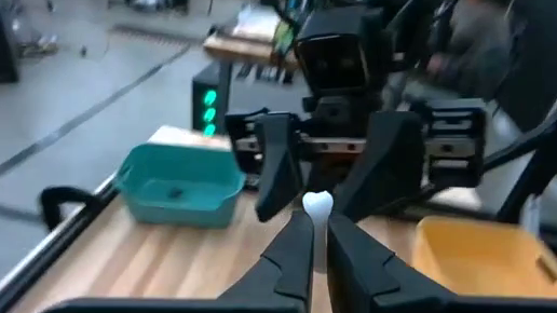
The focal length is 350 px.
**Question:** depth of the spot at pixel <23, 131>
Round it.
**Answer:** 2.38 meters

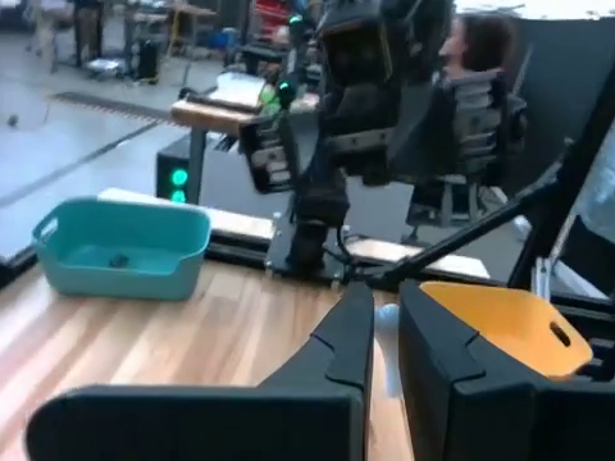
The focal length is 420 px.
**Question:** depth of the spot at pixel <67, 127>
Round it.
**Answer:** 3.76 meters

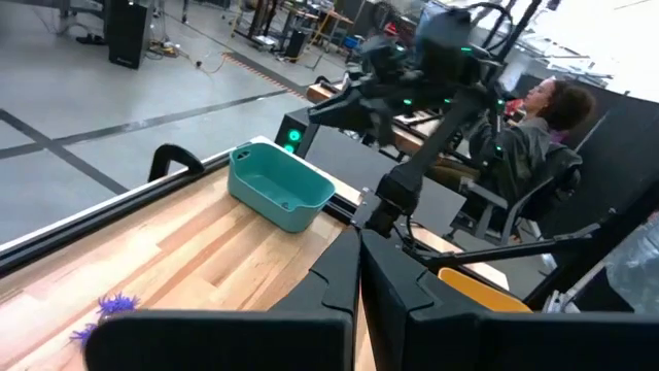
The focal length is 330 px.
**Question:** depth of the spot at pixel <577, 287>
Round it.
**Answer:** 0.66 meters

